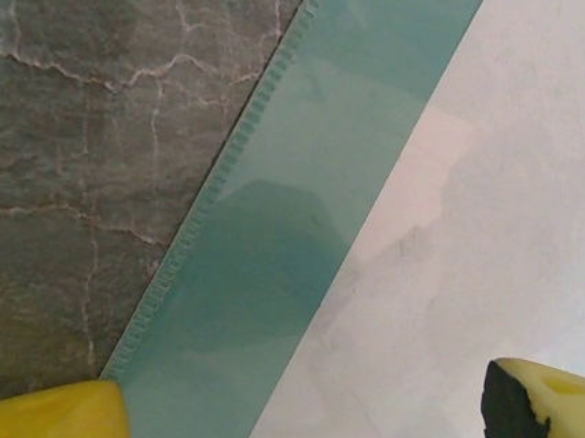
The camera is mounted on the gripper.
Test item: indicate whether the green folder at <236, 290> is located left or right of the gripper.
left

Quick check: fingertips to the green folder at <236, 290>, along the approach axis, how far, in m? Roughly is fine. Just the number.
0.01

